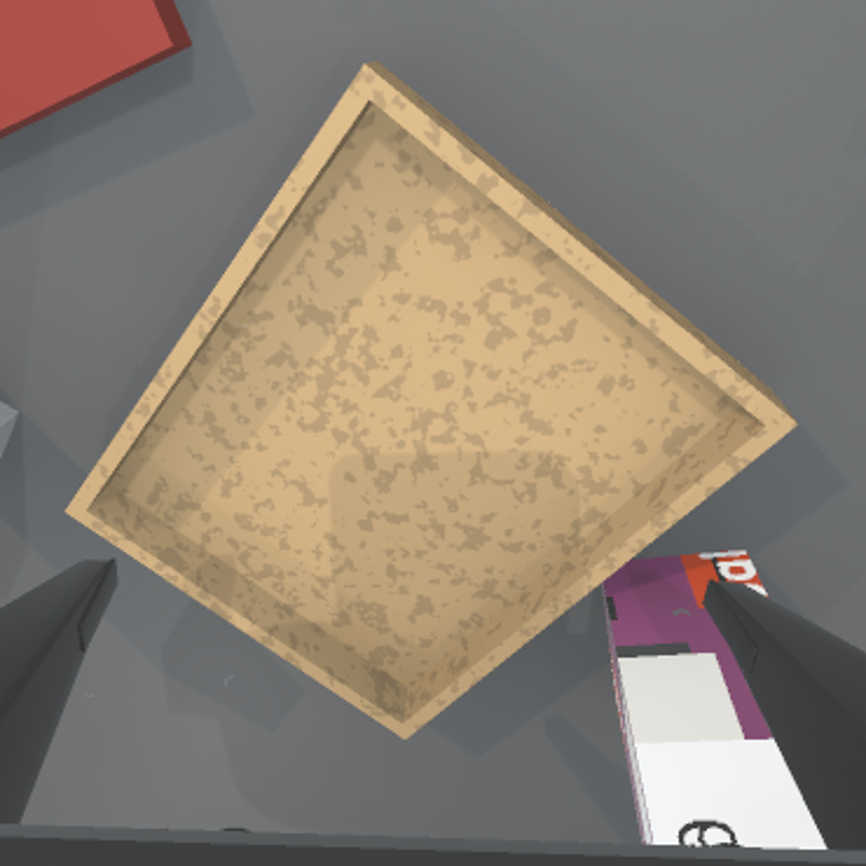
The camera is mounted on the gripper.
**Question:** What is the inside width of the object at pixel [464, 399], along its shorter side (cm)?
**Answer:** 9

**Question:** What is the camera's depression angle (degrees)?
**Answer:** 62

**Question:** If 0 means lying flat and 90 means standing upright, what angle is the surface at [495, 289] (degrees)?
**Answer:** 0

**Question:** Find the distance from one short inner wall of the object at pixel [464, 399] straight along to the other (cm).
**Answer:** 11

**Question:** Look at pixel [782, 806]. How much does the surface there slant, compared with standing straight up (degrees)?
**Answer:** 0

